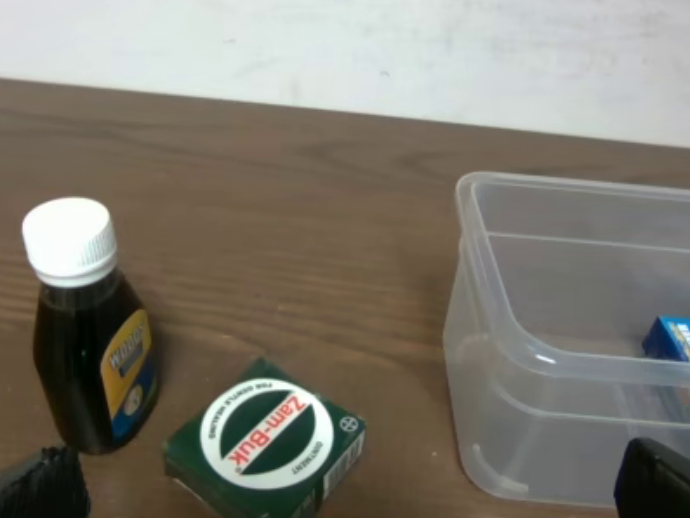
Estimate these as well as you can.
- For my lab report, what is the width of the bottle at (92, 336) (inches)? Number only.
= 1.7
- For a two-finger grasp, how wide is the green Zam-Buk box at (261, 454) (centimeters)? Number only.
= 6.3
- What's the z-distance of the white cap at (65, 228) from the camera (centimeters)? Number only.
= 20.0
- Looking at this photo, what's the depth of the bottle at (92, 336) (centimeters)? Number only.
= 21.5
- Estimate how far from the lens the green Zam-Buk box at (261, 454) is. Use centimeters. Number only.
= 23.1
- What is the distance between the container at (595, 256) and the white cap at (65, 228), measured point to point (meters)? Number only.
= 0.263
